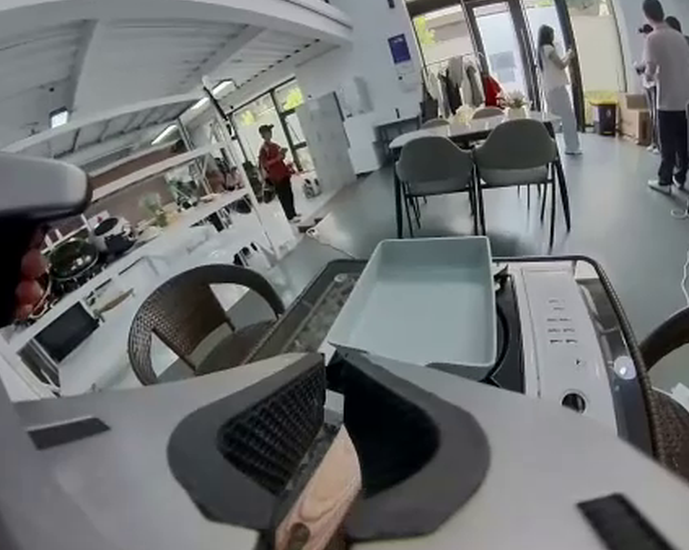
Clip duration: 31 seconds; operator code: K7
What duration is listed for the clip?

The clip is listed as lasting 31 seconds.

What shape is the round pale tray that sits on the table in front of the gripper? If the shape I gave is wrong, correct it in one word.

Rectangular

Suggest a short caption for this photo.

Gripper facing a pale tray indoors

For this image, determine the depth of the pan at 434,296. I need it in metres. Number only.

0.31

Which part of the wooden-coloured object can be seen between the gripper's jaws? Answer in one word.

Handle

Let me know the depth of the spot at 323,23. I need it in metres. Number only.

2.37

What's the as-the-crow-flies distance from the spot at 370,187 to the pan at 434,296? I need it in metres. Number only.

3.38

